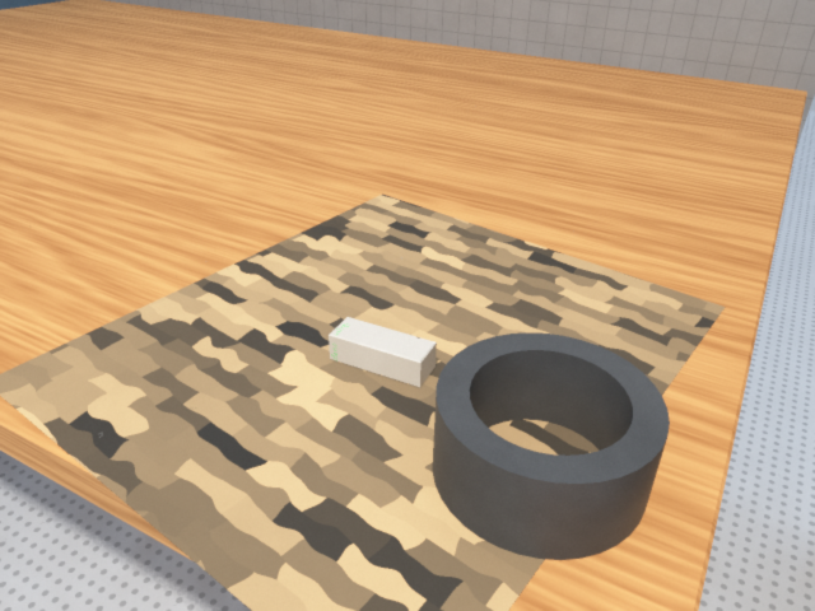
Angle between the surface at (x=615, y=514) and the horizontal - 90 deg
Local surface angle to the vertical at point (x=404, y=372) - 0 deg
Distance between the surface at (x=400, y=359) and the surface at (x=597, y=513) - 14.9 centimetres
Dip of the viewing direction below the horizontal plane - 32 deg
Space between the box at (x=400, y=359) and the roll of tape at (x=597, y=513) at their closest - 3.3 centimetres
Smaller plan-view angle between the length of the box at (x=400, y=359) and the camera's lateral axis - 26 deg
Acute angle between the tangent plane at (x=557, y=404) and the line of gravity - 0 deg
